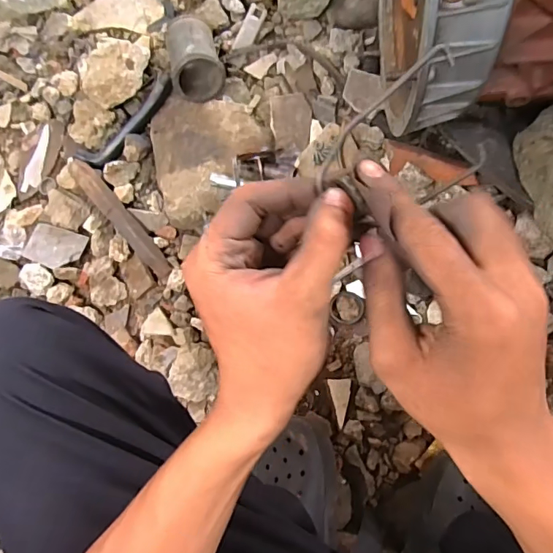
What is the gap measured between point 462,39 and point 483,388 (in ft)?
1.018

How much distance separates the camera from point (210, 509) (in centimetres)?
26.3

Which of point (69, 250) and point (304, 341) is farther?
point (69, 250)

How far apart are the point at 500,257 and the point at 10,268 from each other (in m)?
0.779

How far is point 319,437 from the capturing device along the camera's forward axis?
62.7 centimetres

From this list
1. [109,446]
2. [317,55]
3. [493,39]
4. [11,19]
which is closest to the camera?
[109,446]

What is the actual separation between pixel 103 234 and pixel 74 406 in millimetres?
463

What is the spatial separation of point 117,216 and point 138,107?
19.6cm

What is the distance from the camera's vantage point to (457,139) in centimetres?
61.1

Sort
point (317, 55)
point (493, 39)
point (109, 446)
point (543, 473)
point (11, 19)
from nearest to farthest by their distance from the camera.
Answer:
point (543, 473) → point (109, 446) → point (493, 39) → point (317, 55) → point (11, 19)

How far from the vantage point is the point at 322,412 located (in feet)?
2.216

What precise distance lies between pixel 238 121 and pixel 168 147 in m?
0.121

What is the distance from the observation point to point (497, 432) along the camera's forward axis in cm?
20.6

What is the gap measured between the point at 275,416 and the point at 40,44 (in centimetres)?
84.9

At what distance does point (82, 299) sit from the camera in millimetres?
751

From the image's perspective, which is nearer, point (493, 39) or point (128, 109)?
point (493, 39)

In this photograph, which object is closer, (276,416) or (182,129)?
(276,416)

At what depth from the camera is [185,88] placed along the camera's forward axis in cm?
72.6

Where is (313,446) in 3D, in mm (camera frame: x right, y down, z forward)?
(48, 218, 600)

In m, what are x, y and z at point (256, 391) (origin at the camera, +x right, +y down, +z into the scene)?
(-0.010, 0.056, 0.228)

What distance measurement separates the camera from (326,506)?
0.572 meters

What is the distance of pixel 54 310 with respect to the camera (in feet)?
1.146

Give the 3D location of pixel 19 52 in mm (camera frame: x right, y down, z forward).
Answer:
(-447, -388, 804)
